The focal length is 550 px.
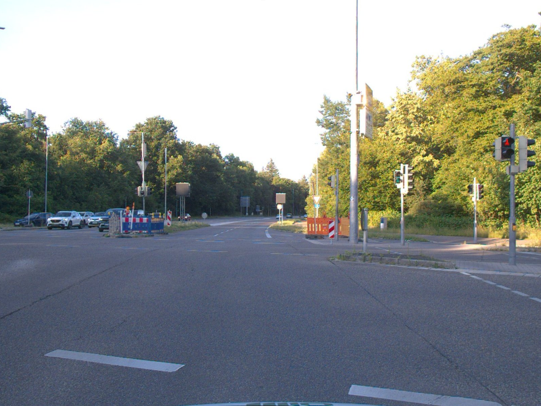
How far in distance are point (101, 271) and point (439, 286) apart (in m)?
7.30

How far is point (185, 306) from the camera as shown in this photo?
8113 millimetres

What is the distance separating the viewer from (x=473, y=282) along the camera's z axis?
35.6 ft

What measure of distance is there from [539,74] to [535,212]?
10.1 meters

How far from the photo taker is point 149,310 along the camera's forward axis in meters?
7.92

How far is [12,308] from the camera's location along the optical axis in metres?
7.95

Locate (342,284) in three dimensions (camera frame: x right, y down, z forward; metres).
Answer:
(1.37, 1.47, 10.44)

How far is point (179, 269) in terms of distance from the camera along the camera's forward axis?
12.7 m

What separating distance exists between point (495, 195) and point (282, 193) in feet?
99.8

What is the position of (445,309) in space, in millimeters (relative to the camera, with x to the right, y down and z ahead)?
(2544, 1481, 8002)

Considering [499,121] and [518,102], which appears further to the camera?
[518,102]

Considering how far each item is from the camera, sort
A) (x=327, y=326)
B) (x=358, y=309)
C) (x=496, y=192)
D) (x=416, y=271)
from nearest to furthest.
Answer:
1. (x=327, y=326)
2. (x=358, y=309)
3. (x=416, y=271)
4. (x=496, y=192)

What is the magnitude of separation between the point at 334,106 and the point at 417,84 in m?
15.6

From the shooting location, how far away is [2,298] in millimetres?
8700

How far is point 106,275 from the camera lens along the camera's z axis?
38.1 feet

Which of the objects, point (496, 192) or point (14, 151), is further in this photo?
point (14, 151)

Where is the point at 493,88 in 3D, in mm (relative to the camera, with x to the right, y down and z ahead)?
(18323, -8993, 45198)

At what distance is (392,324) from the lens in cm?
705

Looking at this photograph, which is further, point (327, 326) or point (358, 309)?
point (358, 309)

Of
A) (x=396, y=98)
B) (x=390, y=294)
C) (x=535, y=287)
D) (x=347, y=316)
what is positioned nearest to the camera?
(x=347, y=316)

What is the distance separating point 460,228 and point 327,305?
1283 inches

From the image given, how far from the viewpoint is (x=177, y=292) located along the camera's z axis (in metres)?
9.36

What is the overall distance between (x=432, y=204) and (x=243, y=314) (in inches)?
1683
